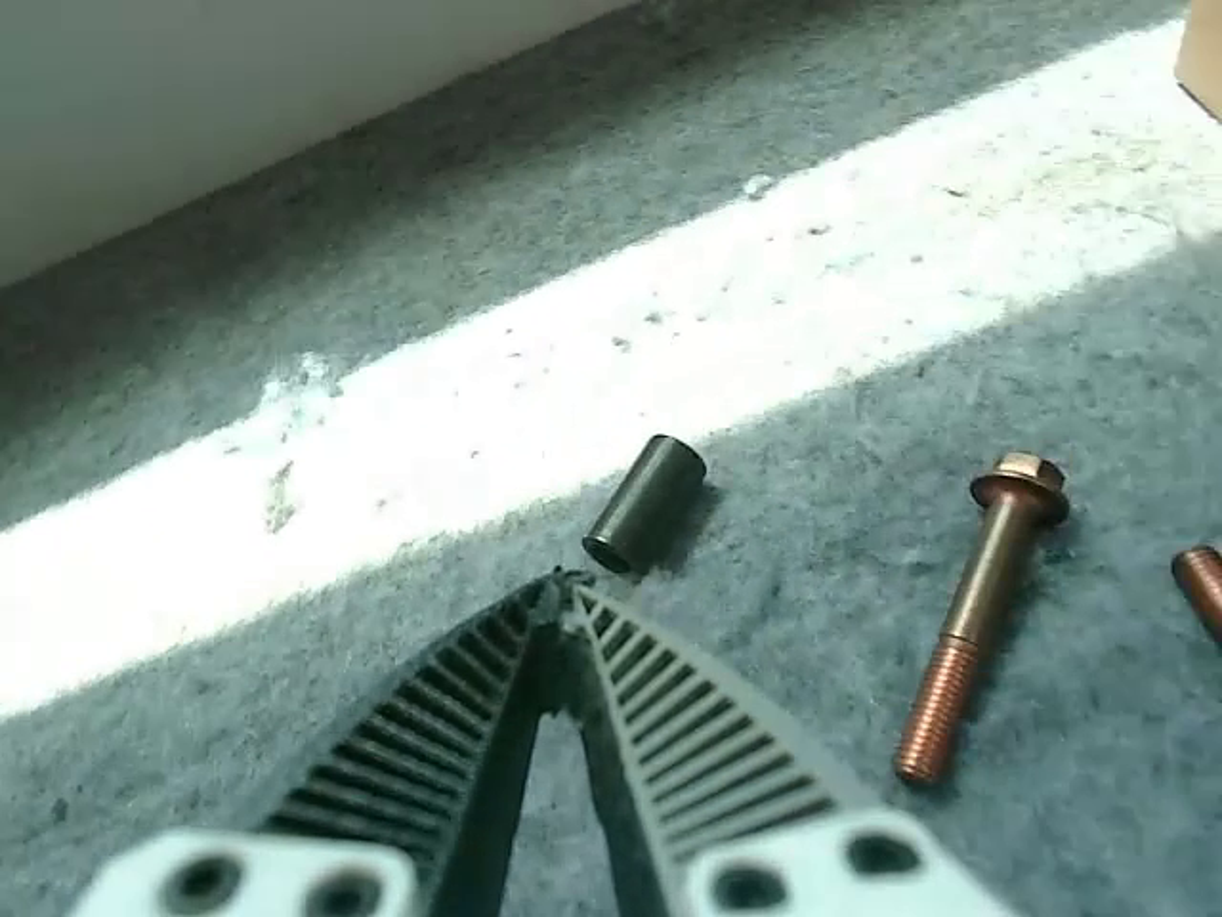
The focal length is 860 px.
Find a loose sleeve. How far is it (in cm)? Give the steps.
Location: (642, 505)
Opposite edges: (608, 568), (689, 447)
Size in the image = √((689 − 608)² + (568 − 447)²) = 146 px
True size ≈ 3.7 cm
Distance from the camera = focal length × true size / size in the image = 860 × 3.7 / 146 = 21.8 cm
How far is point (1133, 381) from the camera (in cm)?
21.0
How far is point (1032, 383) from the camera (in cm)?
21.8
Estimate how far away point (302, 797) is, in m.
0.081
